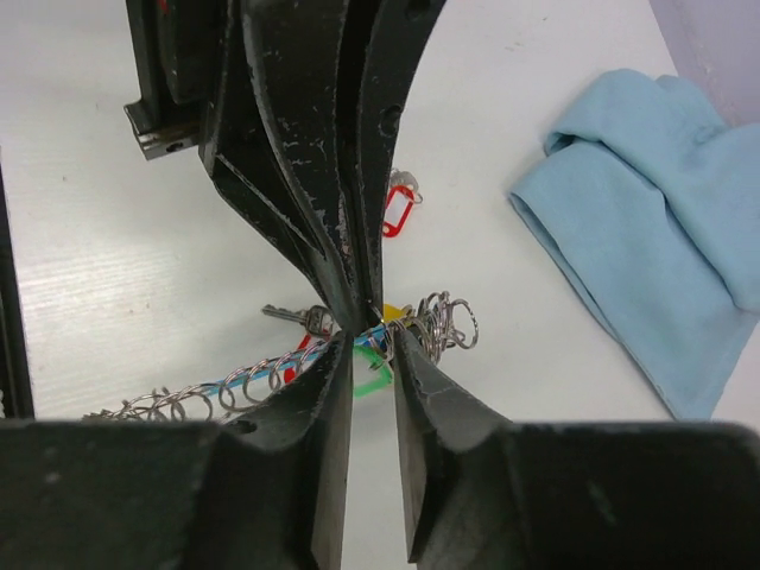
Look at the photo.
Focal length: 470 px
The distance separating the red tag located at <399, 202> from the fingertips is 0.248 m.
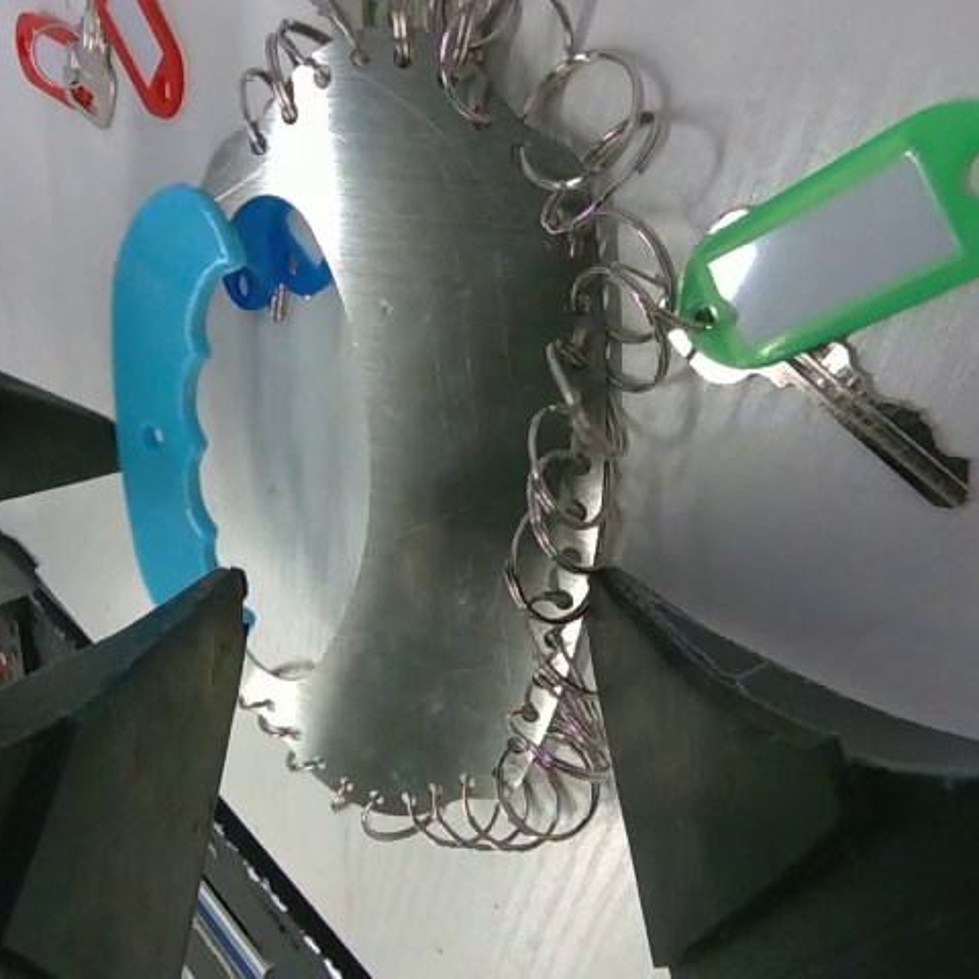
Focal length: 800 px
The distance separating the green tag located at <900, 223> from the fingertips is 0.095 m.
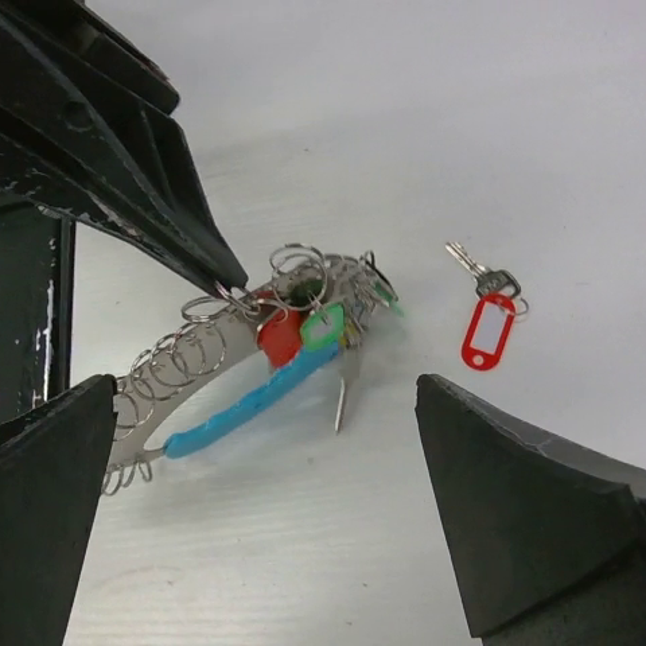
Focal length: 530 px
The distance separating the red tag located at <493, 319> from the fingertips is 0.207 m.
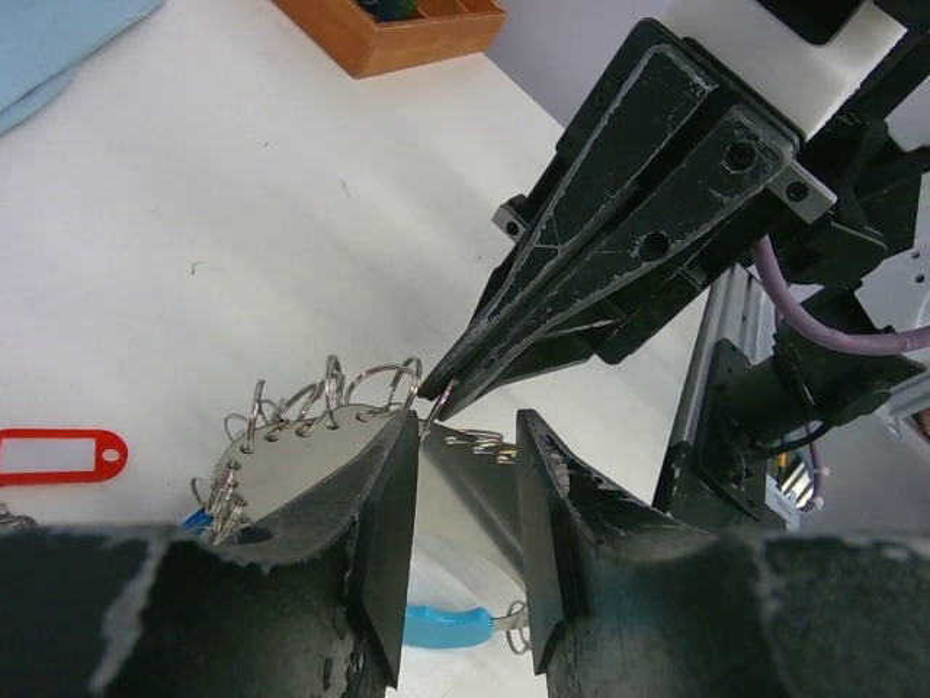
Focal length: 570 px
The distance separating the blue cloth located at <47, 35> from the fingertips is 0.342 m.
